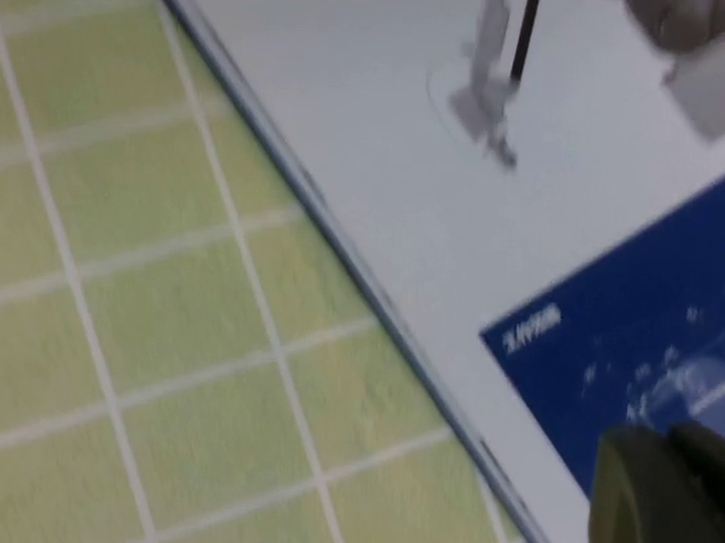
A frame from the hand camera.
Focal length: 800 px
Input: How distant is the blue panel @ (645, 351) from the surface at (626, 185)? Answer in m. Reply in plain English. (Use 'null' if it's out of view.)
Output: The vector from the surface at (626, 185) to the blue panel @ (645, 351) has a length of 0.056 m.
